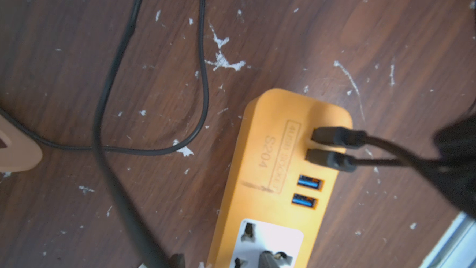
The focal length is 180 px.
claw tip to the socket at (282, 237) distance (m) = 0.034
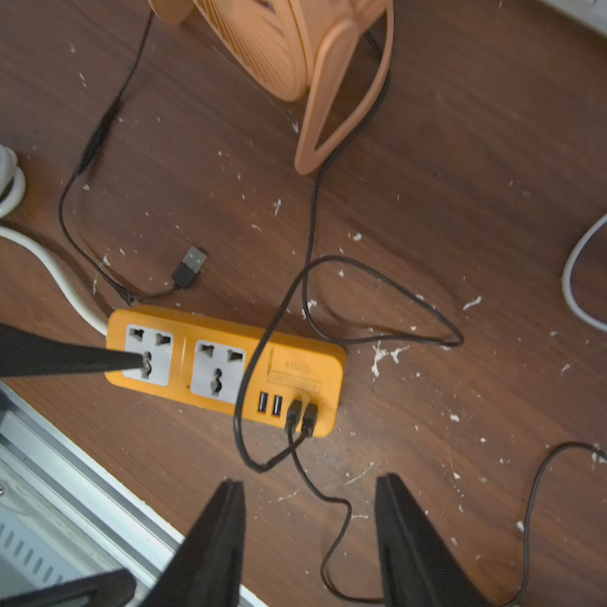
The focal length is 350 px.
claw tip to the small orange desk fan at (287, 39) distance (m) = 0.153
